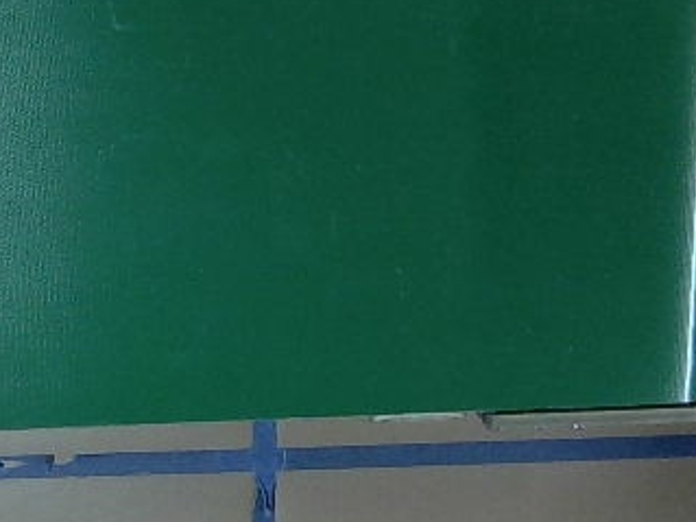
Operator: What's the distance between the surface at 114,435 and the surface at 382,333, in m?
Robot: I get 0.135 metres.
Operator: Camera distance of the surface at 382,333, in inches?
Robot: It's about 13.5 inches away.
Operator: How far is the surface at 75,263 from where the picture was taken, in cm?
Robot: 32.6 centimetres.
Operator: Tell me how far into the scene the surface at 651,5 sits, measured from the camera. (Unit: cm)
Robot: The depth is 33.2 centimetres.
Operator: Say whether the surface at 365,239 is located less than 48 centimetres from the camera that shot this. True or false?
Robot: True.
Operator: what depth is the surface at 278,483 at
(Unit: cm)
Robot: I'd say 42.4 centimetres.
